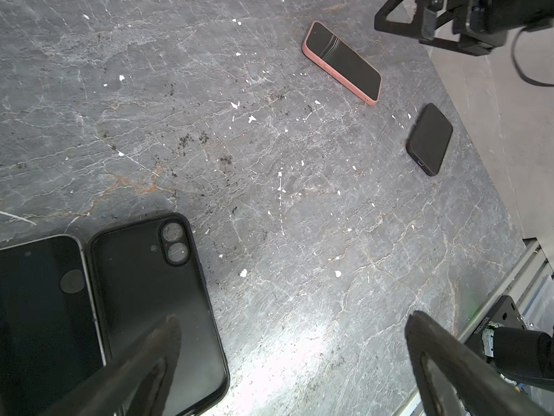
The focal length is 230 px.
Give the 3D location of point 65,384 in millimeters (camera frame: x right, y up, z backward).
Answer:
(-142, -112, -174)

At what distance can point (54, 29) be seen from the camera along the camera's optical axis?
0.760ft

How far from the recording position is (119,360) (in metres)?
0.07

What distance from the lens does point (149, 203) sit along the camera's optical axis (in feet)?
0.73

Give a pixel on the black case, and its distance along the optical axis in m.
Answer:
[157,309], 0.202 m

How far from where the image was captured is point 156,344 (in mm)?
84

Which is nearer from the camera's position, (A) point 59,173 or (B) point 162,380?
(B) point 162,380

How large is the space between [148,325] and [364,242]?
24.3 centimetres

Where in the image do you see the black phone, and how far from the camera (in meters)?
(24, 316), 0.175 meters

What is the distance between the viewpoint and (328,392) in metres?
0.23

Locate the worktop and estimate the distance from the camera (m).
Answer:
(287, 180), 0.280 m

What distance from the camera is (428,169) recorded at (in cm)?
38.2

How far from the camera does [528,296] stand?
1.327 feet

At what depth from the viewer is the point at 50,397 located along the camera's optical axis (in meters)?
0.17

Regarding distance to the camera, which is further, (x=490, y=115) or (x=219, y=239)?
(x=490, y=115)

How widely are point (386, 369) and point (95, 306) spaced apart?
292 millimetres

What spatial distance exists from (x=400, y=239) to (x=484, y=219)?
244mm

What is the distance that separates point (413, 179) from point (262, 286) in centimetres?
30.0

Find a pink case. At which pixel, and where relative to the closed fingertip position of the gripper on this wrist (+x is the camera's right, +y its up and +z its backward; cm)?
[370, 101], offset (15.0, 21.5, -27.7)

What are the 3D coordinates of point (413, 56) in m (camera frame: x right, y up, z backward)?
(0.303, 0.315, -0.482)

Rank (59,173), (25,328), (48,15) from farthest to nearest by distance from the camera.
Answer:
(48,15) > (59,173) > (25,328)
